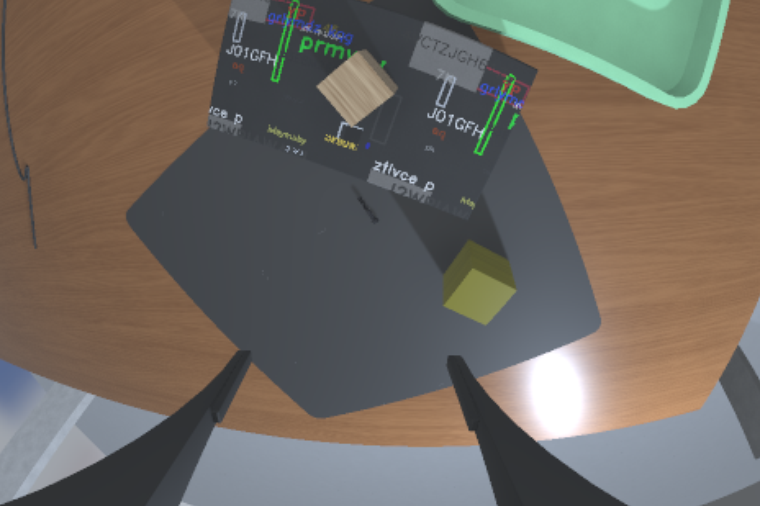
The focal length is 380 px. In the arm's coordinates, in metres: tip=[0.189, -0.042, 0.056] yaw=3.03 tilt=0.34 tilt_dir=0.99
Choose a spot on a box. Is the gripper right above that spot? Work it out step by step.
Box: at (403, 136)
Where the gripper would land: (392, 191)
Error right in the picture: about 0.009 m
Error up in the picture: about 0.053 m
Picture right, in the arm's axes = (cos(yaw), sin(yaw)) = (cos(3.03), sin(3.03)) = (-0.994, 0.111)
Picture up, in the arm's axes = (-sin(yaw), cos(yaw)) = (-0.111, -0.994)
Move = error right * picture right + error up * picture up = 0.009 * (-0.994, 0.111) + 0.053 * (-0.111, -0.994) = (-0.015, -0.052) m
New position = tip + move = (0.189, -0.042) + (-0.015, -0.052) = (0.174, -0.094) m
Length of the move = sqrt((-0.015)^2 + (-0.052)^2) = 0.054 m
Lined up (within 0.02 m)? 0.054 >= 0.02, so no
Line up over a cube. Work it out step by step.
Cube: at (479, 284)
Where the gripper would land: (392, 191)
Error right in the picture: about 0.060 m
Error up in the picture: about -0.041 m
Picture right, in the arm's axes = (cos(yaw), sin(yaw)) = (cos(3.03), sin(3.03)) = (-0.994, 0.111)
Picture up, in the arm's axes = (-sin(yaw), cos(yaw)) = (-0.111, -0.994)
Move = error right * picture right + error up * picture up = 0.060 * (-0.994, 0.111) + (-0.041) * (-0.111, -0.994) = (-0.055, 0.047) m
New position = tip + move = (0.189, -0.042) + (-0.055, 0.047) = (0.134, 0.005) m
Length of the move = sqrt((-0.055)^2 + 0.047^2) = 0.072 m
Lined up already (within 0.02 m)? 0.072 >= 0.02, so no
